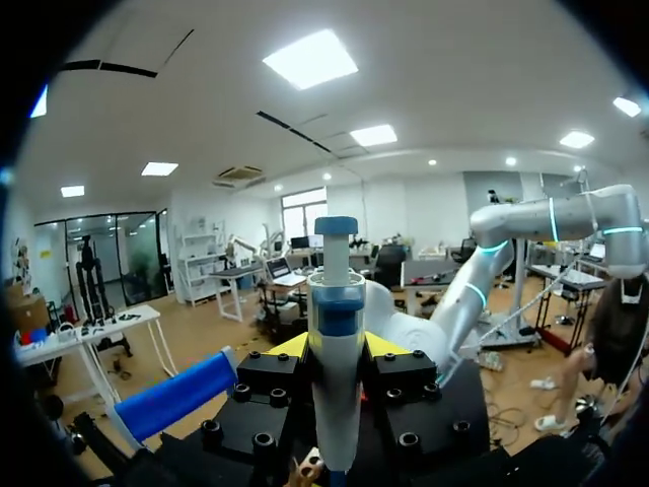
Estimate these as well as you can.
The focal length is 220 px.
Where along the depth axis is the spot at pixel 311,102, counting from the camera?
roughly 1.872 metres

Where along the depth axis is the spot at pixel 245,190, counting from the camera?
roughly 4.801 metres

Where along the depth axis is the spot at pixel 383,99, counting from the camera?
roughly 1.873 metres

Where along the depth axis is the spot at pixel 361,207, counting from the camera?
roughly 5.404 metres

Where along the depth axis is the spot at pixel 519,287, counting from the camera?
roughly 1.636 metres

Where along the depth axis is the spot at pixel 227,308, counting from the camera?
roughly 3.537 metres

